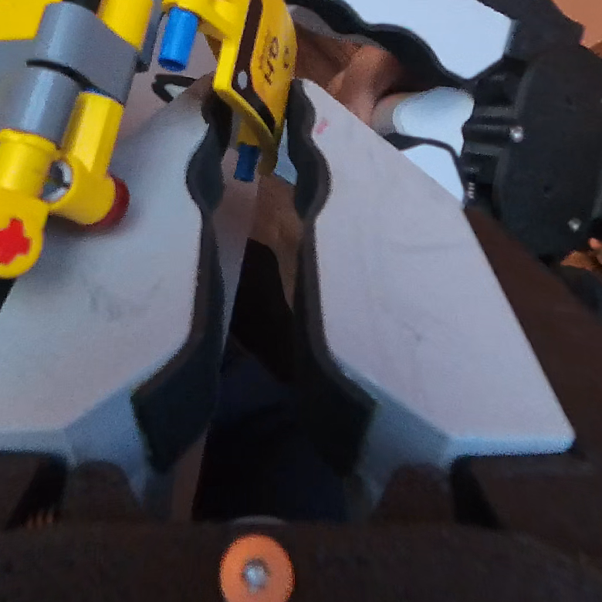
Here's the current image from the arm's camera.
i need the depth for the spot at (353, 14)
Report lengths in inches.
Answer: 6.4 inches
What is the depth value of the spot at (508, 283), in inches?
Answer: 3.4 inches
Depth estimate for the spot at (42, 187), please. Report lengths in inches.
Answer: 2.9 inches
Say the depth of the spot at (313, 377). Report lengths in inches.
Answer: 3.1 inches
